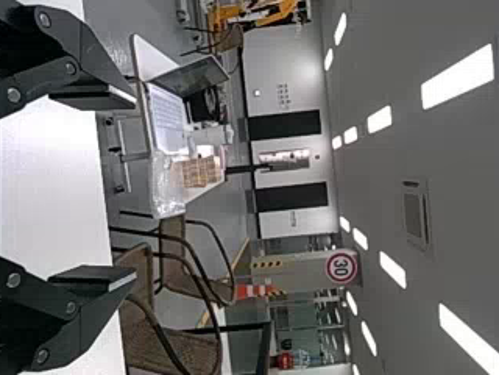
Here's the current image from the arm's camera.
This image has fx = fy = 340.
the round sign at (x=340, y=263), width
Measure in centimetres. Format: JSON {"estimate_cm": 43.2}
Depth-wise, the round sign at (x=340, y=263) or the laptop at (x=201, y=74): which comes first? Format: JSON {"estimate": "laptop"}
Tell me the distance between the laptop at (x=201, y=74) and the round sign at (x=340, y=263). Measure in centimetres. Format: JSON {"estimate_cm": 412.4}
